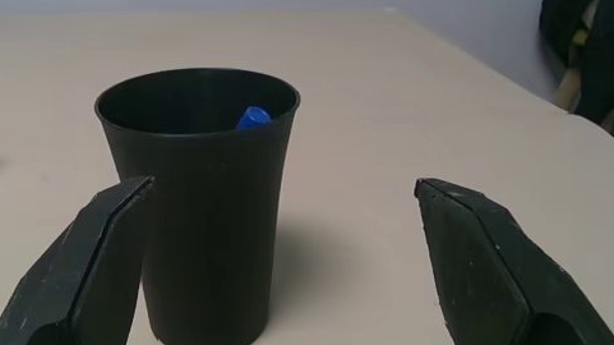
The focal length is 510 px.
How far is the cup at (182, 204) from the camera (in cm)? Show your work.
Actual size ≈ 12.9 cm
Edges: (162, 341), (202, 69)
Size in the image = √((202 - 162)² + (341 - 69)²) = 275 px
Distance = focal length · actual size / size in the image = 510 · 12.9 / 275 = 23.9 cm
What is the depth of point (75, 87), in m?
0.60
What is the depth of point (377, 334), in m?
0.24
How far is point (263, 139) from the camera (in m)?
0.19
